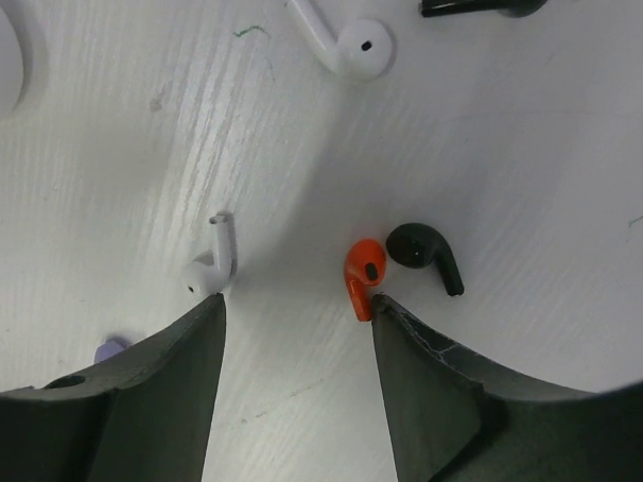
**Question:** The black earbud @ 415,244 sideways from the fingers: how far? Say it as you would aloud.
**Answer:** four centimetres to the right

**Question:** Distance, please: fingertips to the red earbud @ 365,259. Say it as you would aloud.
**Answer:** three centimetres

